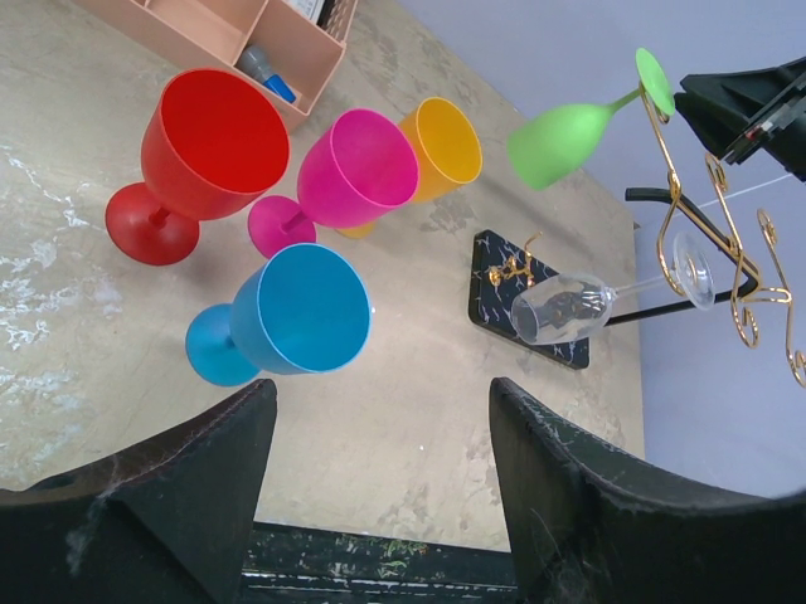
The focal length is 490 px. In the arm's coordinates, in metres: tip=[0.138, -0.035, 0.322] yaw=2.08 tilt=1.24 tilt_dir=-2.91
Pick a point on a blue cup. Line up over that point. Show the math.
Blue cup: pixel (297, 317)
Where the gripper would land: (141, 434)
Error right in the picture ≈ 0.079 m
Error up in the picture ≈ 0.089 m
Picture right, in the arm's axes = (cos(yaw), sin(yaw)) = (cos(2.08), sin(2.08)) = (-0.487, 0.873)
Picture up, in the arm's axes = (-sin(yaw), cos(yaw)) = (-0.873, -0.487)
Move = error right · picture right + error up · picture up = 0.079 · (-0.487, 0.873) + 0.089 · (-0.873, -0.487) = (-0.116, 0.026) m
Target = tip + move = (0.138, -0.035) + (-0.116, 0.026) = (0.022, -0.009) m
Distance to move = √((-0.116)² + 0.026²) = 0.119 m
Lined up to begin with (within 0.02 m)? 0.119 ≥ 0.02, so no
